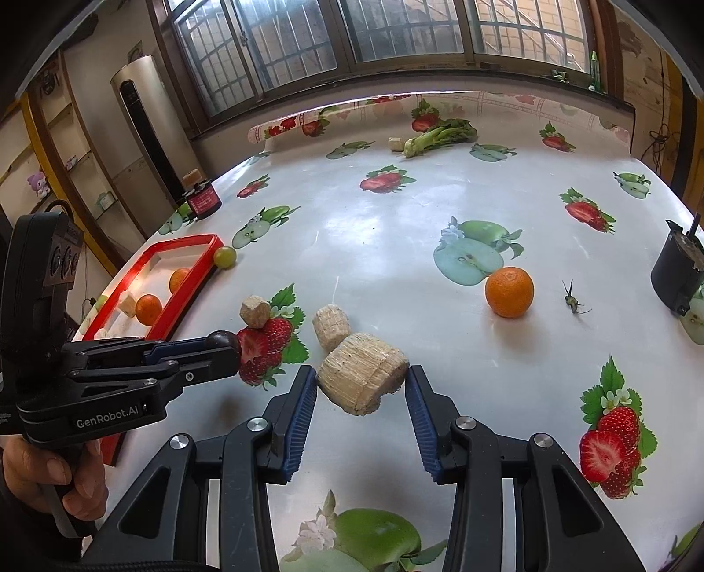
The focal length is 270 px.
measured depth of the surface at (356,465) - 13.3 centimetres
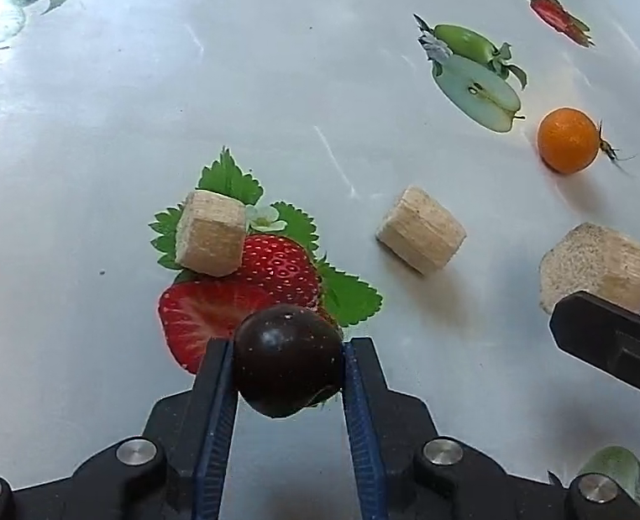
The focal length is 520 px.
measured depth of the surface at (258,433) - 14.7 centimetres
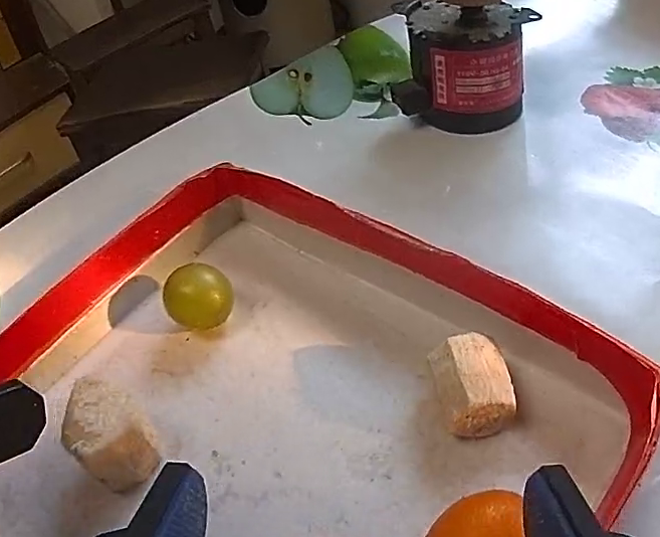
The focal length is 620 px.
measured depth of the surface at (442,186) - 28.0 centimetres
